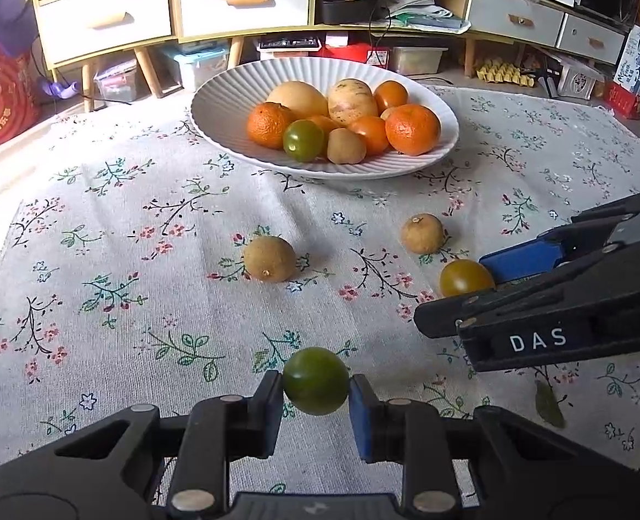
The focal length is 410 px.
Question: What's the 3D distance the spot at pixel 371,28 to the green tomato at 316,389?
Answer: approx 121.1 centimetres

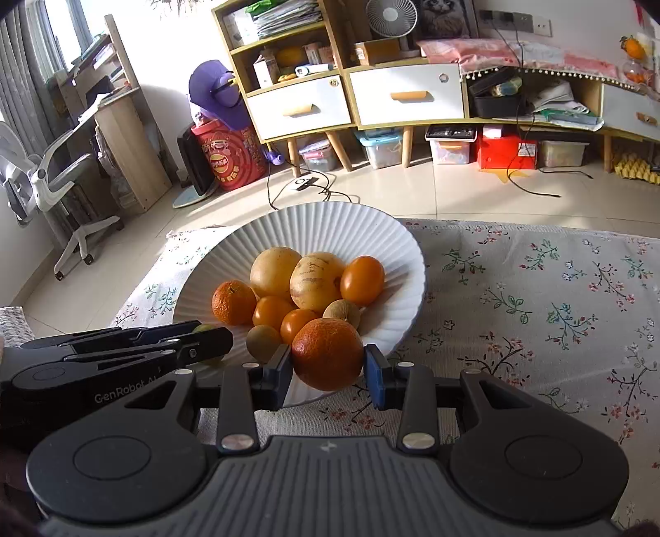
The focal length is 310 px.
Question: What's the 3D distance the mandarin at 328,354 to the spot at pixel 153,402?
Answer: approx 7.1 centimetres

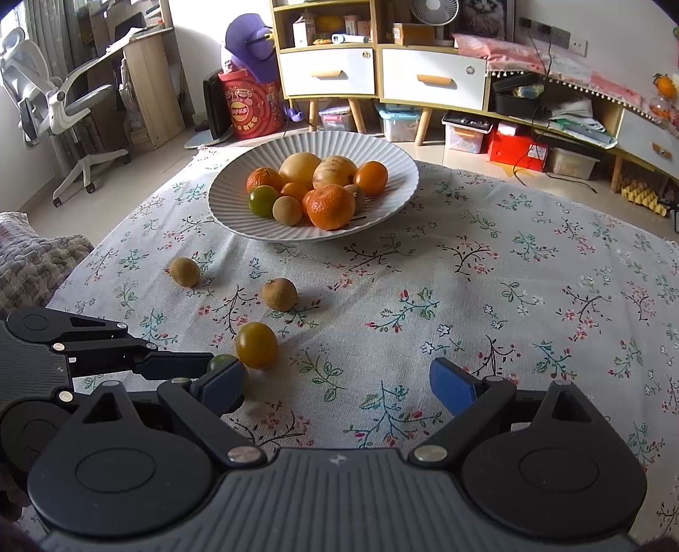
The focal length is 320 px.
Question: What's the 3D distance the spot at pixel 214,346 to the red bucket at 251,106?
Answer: approx 130.2 centimetres

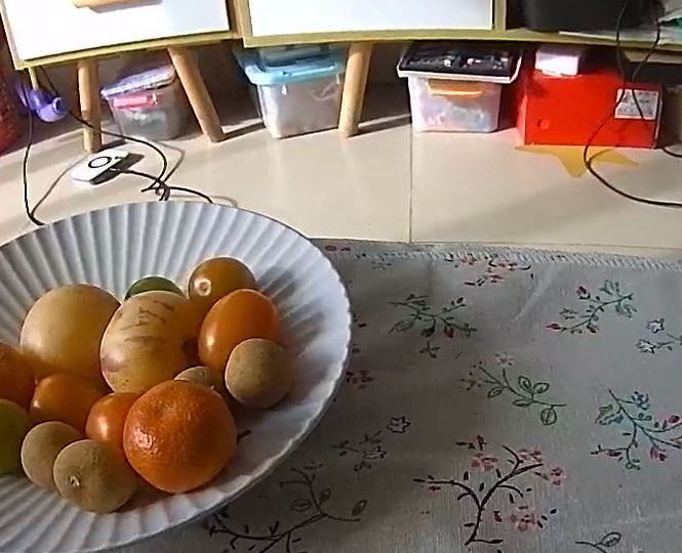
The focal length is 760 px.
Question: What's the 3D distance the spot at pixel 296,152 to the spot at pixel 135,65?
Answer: approx 31.3 centimetres

